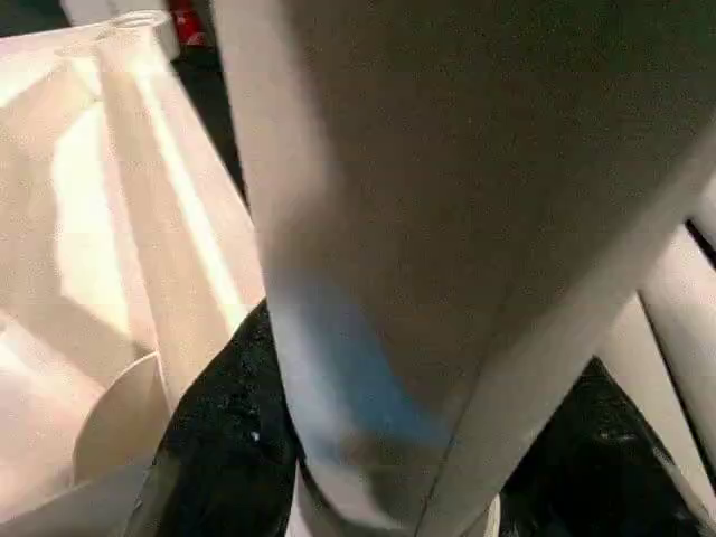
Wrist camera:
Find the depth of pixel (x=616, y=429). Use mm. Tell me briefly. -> Estimated at 65mm.
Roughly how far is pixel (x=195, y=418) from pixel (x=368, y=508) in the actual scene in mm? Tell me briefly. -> 34mm
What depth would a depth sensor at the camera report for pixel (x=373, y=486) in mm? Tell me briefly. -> Somewhere near 73mm.
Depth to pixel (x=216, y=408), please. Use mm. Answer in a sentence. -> It's roughly 68mm from the lens.
